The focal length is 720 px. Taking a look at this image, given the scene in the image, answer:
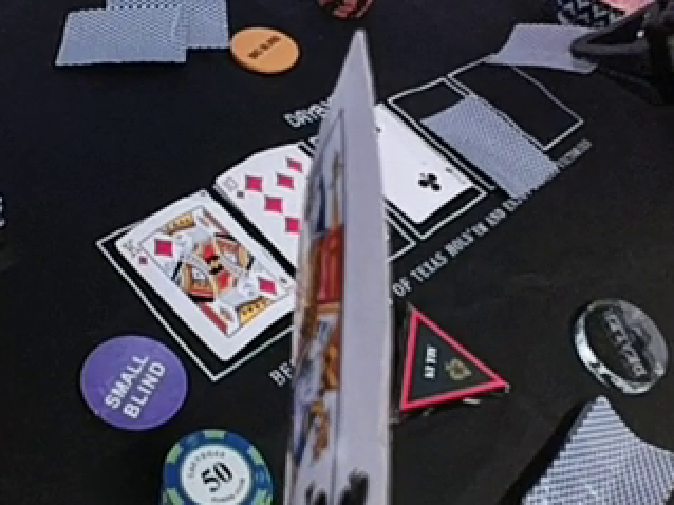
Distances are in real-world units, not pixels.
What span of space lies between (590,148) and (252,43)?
0.866ft

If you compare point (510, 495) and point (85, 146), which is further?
point (85, 146)

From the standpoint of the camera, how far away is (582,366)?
381 mm

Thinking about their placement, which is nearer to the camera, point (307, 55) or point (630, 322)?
point (630, 322)

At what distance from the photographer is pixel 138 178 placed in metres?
0.383

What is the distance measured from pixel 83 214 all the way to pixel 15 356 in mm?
91

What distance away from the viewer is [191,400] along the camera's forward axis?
31.0 centimetres

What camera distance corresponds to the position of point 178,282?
34.3 centimetres

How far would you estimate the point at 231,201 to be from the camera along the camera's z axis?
1.274 ft

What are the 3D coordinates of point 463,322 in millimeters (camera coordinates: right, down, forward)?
(67, 37, 380)

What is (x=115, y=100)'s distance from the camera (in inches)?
16.45

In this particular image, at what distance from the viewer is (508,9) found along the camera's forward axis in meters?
0.639

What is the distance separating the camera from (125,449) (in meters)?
0.285

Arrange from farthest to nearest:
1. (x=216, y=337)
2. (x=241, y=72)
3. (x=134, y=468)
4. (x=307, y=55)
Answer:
(x=307, y=55), (x=241, y=72), (x=216, y=337), (x=134, y=468)

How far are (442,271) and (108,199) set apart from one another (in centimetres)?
18.6

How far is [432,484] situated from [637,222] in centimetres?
26.5

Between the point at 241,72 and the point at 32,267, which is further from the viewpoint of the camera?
the point at 241,72

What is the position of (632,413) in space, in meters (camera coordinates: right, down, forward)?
(0.163, 0.090, 0.369)

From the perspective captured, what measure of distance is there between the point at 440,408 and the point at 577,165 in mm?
247

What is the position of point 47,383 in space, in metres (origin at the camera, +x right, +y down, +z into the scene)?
(-0.124, 0.059, 0.293)

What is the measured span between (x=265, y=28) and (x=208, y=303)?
9.75 inches

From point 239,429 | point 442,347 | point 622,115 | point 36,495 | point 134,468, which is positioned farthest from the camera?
point 622,115

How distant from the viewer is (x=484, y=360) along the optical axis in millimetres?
368
